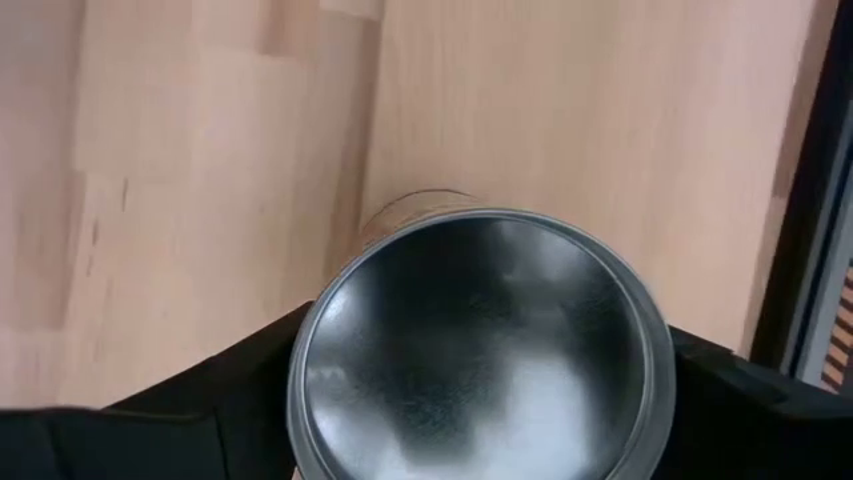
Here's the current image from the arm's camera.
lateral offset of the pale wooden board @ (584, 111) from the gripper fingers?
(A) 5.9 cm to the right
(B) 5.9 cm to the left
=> A
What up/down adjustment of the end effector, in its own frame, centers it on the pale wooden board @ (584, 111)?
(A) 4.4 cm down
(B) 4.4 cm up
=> B
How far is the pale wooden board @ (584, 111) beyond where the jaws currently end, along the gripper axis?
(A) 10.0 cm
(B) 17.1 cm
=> A
